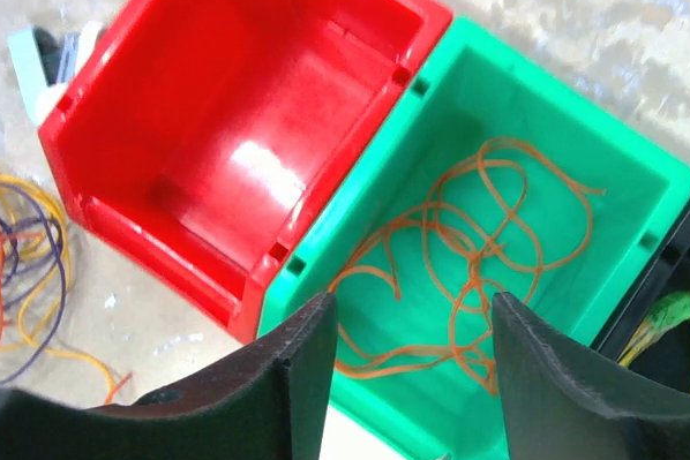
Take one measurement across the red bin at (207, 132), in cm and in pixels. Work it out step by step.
True span ≈ 12.0 cm
Edges: (108, 29), (346, 175)
Span in pixels = √((346 - 108)² + (175 - 29)²) = 279 px
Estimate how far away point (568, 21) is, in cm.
28.4
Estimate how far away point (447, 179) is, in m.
0.278
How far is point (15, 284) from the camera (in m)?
0.290
